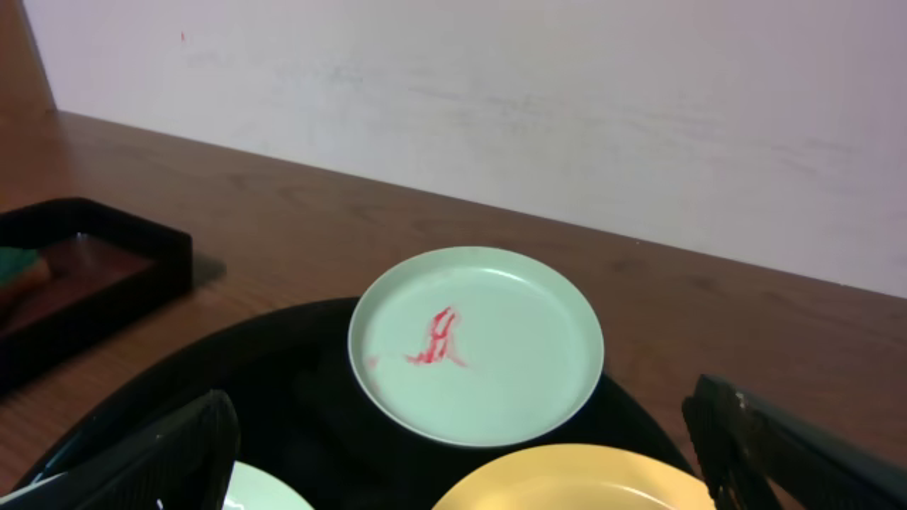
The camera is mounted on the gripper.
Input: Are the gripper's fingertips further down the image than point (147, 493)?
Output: No
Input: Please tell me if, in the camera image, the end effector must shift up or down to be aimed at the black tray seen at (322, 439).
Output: Down
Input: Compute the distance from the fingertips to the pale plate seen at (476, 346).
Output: ~0.258m
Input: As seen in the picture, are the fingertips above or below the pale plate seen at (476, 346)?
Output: Below
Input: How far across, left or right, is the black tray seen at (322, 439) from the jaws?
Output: Left: 0.079m
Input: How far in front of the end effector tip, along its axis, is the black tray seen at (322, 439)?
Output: ~0.138m
